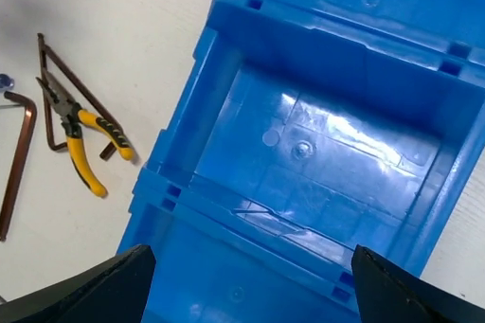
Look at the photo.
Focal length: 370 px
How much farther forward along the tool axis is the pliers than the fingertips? 25.7 centimetres
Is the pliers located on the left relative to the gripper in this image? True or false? true
